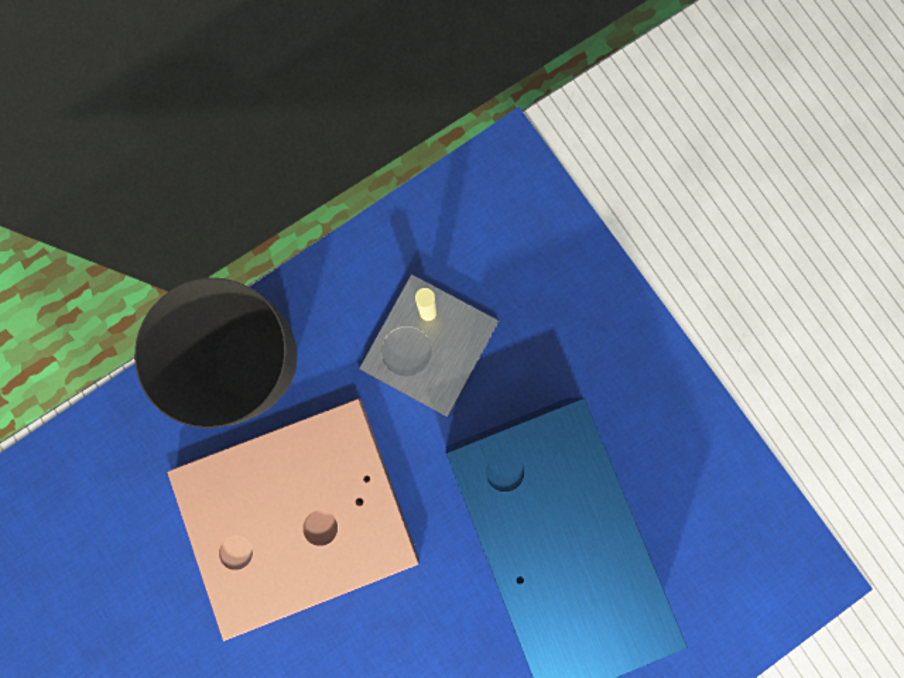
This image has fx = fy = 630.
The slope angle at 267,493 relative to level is 0 degrees.
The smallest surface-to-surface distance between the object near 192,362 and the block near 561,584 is 111 mm.
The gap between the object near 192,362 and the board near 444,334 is 45 mm.
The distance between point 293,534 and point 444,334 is 178 mm.
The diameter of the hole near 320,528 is 25 mm.
